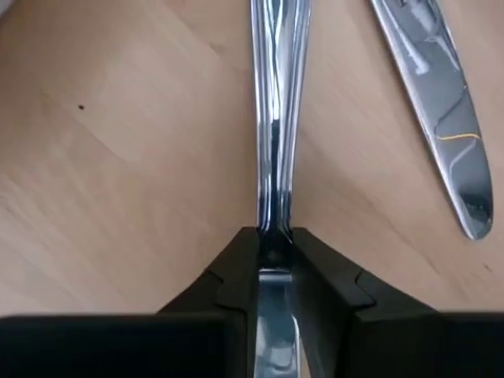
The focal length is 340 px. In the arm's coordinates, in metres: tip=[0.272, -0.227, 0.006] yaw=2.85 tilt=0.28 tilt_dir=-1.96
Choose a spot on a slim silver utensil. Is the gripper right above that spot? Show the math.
Slim silver utensil: pixel (415, 29)
Where the gripper would land: (274, 245)
Offset right in the image: about 0.048 m
Offset up in the image: about 0.072 m
Image right, in the arm's axes = (cos(yaw), sin(yaw)) = (cos(2.85), sin(2.85)) = (-0.958, 0.287)
Image up, in the arm's axes = (-sin(yaw), cos(yaw)) = (-0.287, -0.958)
Move = offset right * image right + offset up * image up = 0.048 * (-0.958, 0.287) + 0.072 * (-0.287, -0.958) = (-0.067, -0.055) m
New position = tip + move = (0.272, -0.227) + (-0.067, -0.055) = (0.205, -0.282) m
Length of the move = sqrt((-0.067)^2 + (-0.055)^2) = 0.087 m
Lined up (within 0.02 m)? 0.087 >= 0.02, so no
